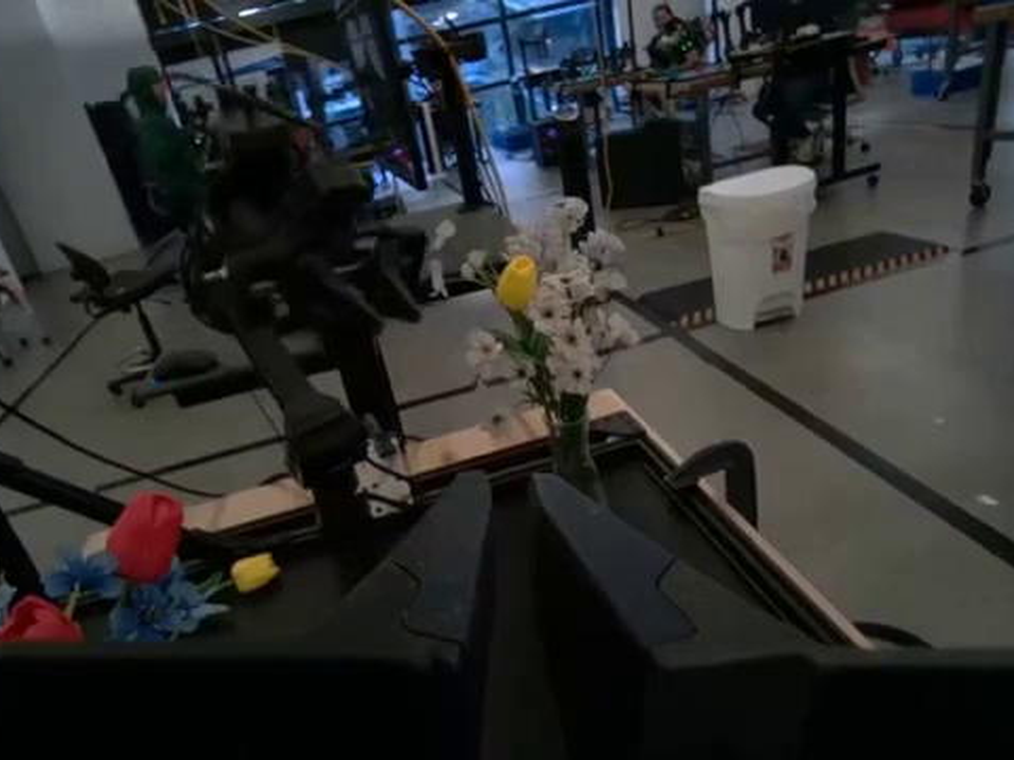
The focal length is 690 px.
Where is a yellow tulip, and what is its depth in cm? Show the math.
Location: (518, 281)
Edge pixels: (507, 307), (531, 258)
Apparent size = √((531 - 507)² + (307 - 258)²) = 55 px
True size ≈ 4.3 cm
Depth = focal length · true size / apparent size = 690 · 4.3 / 55 = 53.9 cm
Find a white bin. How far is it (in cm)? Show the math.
Location: (759, 203)
Edge pixels: (755, 174), (775, 314)
Apparent size = √((775 - 755)² + (314 - 174)²) = 141 px
True size ≈ 60.2 cm
Depth = focal length · true size / apparent size = 690 · 60.2 / 141 = 294.6 cm
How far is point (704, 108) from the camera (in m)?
4.654
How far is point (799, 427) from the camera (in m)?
2.246
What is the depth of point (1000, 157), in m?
4.187
